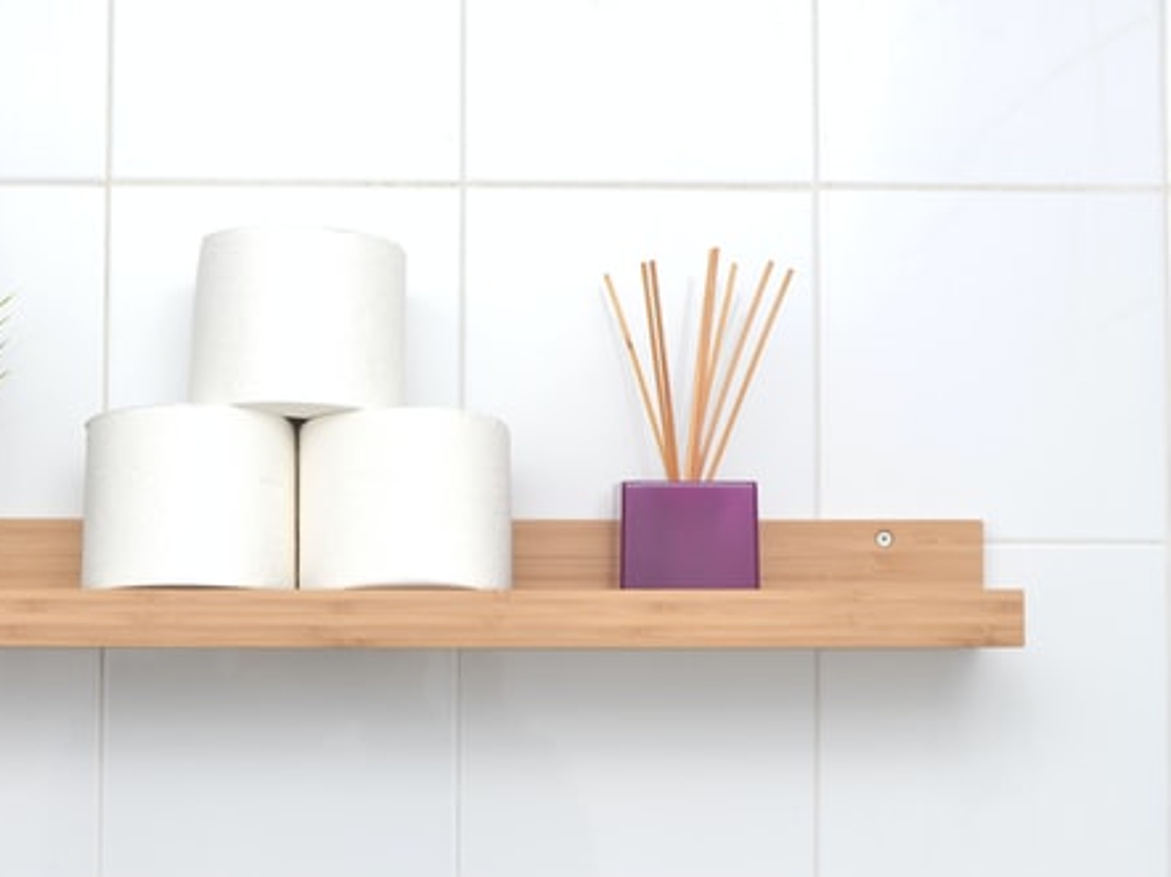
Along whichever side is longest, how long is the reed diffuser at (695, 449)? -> About 0.18 meters
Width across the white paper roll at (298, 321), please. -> About 0.11 meters
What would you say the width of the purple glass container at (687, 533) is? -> About 0.07 meters
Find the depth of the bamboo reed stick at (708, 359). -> About 1.40 meters
